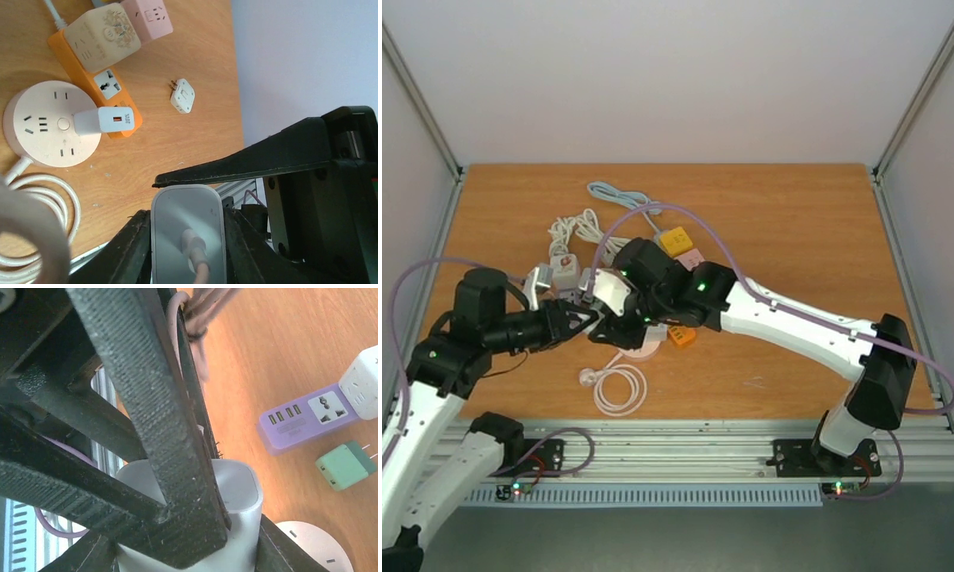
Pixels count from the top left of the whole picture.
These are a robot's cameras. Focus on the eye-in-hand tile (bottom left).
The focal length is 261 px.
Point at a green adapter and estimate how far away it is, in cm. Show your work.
Position in the image: (345, 465)
Edges: (325, 478), (365, 453)
Apparent span = √((365 − 325)² + (478 − 453)²) = 47 px
Actual span ≈ 4.9 cm
Distance from the camera = focal length × actual span / apparent span = 261 × 4.9 / 47 = 27.2 cm
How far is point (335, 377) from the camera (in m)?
0.342
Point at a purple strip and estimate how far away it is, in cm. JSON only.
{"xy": [307, 419], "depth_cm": 29.7}
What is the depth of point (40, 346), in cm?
9.0
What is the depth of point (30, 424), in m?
0.270
